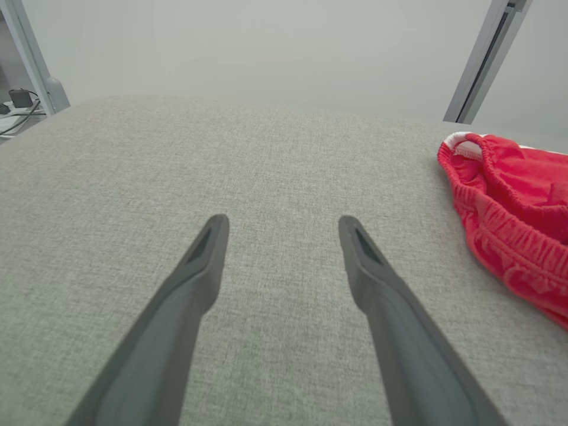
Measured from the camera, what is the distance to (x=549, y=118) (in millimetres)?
584

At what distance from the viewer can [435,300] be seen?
0.518 ft

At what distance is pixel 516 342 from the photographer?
142 mm

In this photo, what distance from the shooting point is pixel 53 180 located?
23.5cm

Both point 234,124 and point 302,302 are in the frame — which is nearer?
point 302,302

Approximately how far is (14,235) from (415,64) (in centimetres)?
66.7

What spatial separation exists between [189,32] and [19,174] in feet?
1.700

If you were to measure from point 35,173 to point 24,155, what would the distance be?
4.6cm

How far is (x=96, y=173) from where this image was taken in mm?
239

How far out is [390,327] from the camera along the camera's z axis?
0.067 metres

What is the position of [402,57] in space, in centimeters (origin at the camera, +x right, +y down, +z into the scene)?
(24.0, -31.6, 56.8)

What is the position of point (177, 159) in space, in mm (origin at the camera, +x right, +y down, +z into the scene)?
(-93, -47, 256)

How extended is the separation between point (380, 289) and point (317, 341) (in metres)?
0.080

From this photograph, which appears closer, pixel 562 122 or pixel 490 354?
pixel 490 354

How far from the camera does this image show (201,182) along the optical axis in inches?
9.04

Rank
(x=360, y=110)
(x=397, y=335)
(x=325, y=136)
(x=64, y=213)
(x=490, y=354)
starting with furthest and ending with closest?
(x=360, y=110)
(x=325, y=136)
(x=64, y=213)
(x=490, y=354)
(x=397, y=335)

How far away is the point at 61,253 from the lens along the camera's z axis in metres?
0.178

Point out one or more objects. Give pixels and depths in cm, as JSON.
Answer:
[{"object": "waistband", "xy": [554, 266], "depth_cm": 13.6}]
